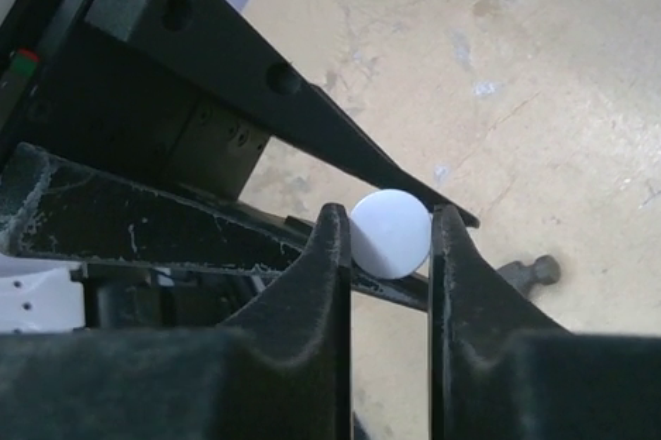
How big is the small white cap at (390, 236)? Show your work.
Actual size ≈ 2.0 cm
Endpoints: (390, 189), (390, 278)
Size in the image = 278 - 189 = 89 px
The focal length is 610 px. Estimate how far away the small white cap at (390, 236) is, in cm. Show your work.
Distance from the camera = focal length · actual size / size in the image = 610 · 2.0 / 89 = 13.7 cm
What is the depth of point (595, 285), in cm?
36.0
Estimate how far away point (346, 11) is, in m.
0.55
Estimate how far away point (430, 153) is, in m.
0.46
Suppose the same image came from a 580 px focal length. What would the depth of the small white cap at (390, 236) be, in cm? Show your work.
Distance from the camera = focal length · actual size / size in the image = 580 · 2.0 / 89 = 13.0 cm
